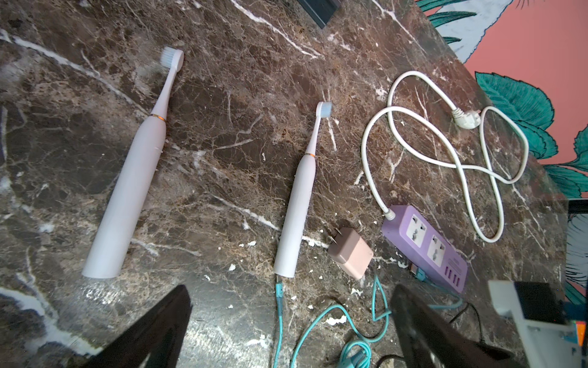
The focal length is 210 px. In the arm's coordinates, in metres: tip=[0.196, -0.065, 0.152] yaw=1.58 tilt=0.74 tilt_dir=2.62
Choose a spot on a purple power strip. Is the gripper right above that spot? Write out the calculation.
Purple power strip: at (409, 231)
Going straight down, the gripper lands at: (233, 248)
Error right in the image ≈ 0.237 m
Error up in the image ≈ 0.009 m
Image right, in the arm's axes = (cos(yaw), sin(yaw)) = (cos(1.58), sin(1.58)) = (-0.009, 1.000)
Image up, in the arm's axes = (-sin(yaw), cos(yaw)) = (-1.000, -0.009)
Move = error right × image right + error up × image up = 0.237 × (-0.009, 1.000) + 0.009 × (-1.000, -0.009) = (-0.011, 0.237) m
Goal = tip + move = (0.196, -0.065) + (-0.011, 0.237) = (0.185, 0.172) m
Length of the move = √((-0.011)² + 0.237²) = 0.237 m
Lined up (within 0.02 m)? 0.237 ≥ 0.02, so no
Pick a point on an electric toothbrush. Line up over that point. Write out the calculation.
Electric toothbrush: at (291, 239)
Going straight down, the gripper lands at: (233, 248)
Error right in the image ≈ 0.059 m
Error up in the image ≈ 0.007 m
Image right, in the arm's axes = (cos(yaw), sin(yaw)) = (cos(1.58), sin(1.58)) = (-0.009, 1.000)
Image up, in the arm's axes = (-sin(yaw), cos(yaw)) = (-1.000, -0.009)
Move = error right × image right + error up × image up = 0.059 × (-0.009, 1.000) + 0.007 × (-1.000, -0.009) = (-0.008, 0.059) m
Goal = tip + move = (0.196, -0.065) + (-0.008, 0.059) = (0.188, -0.006) m
Length of the move = √((-0.008)² + 0.059²) = 0.060 m
Lined up before the move (within 0.02 m)? 0.060 ≥ 0.02, so no
